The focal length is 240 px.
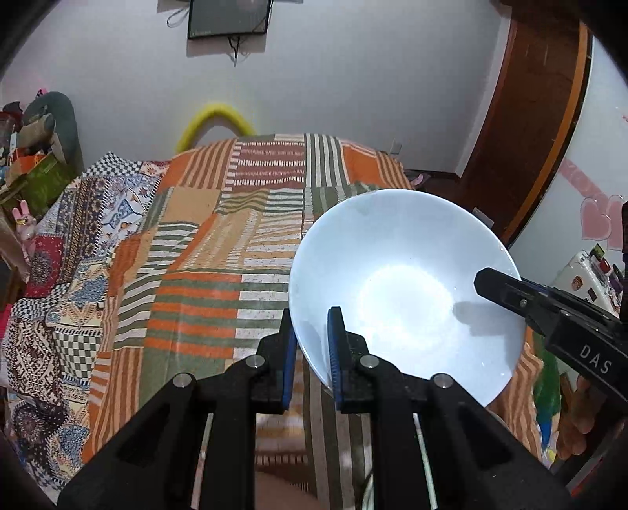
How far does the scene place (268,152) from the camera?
0.600 meters

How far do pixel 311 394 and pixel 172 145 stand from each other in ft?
4.744

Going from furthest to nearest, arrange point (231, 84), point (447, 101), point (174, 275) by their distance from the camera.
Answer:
point (447, 101) → point (231, 84) → point (174, 275)

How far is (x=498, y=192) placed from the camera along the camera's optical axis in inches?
61.19

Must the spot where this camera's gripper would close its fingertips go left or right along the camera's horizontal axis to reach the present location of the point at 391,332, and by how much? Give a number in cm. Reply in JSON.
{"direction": "right", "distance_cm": 5.0}

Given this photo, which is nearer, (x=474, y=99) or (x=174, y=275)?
(x=174, y=275)

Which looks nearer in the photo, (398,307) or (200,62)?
(398,307)

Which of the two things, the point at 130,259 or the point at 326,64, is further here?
the point at 326,64

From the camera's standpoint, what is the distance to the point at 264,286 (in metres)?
0.292

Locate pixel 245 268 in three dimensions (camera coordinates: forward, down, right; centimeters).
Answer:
(30.5, 1.9, -9.1)

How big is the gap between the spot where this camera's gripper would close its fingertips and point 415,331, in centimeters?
7.0

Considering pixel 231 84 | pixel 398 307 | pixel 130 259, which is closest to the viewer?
pixel 398 307

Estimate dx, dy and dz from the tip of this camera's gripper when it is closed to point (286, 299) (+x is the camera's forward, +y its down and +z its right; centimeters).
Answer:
(15.4, 2.0, -3.4)

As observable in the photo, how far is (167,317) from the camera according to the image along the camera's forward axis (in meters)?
0.244

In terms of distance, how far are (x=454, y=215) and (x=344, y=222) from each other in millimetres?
80

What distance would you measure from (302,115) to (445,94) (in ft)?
3.755

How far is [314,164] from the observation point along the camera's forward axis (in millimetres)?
592

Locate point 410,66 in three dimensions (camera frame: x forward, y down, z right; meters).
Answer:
(1.145, -1.241, 0.635)

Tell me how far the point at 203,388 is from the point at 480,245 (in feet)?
0.579

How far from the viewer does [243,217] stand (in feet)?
1.400

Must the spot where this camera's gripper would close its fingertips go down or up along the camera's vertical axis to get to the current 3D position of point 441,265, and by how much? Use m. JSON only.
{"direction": "up", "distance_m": 0.026}

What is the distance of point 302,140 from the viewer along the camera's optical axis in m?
0.634

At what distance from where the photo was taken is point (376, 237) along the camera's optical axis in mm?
162

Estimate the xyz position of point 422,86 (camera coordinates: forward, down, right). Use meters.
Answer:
(1.272, -1.181, 0.755)

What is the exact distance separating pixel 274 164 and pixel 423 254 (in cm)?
51.6

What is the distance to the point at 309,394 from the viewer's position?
0.208 m

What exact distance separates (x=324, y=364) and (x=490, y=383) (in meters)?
0.096
